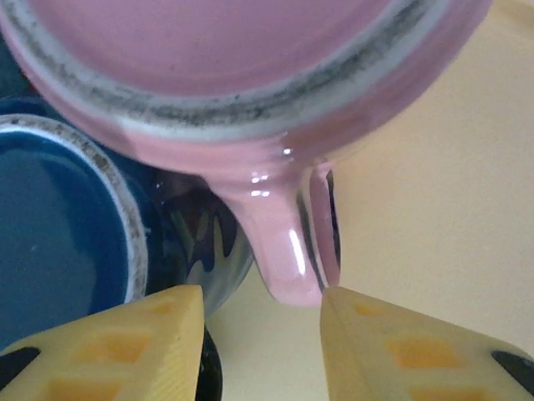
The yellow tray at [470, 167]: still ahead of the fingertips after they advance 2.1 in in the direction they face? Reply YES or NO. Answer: YES
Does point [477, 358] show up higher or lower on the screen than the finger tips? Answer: lower
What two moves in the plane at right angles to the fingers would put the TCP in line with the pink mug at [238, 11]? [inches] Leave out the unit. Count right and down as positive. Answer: -0.1, -2.6
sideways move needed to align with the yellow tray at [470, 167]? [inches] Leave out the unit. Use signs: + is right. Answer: +3.1
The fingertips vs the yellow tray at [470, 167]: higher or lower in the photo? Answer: lower
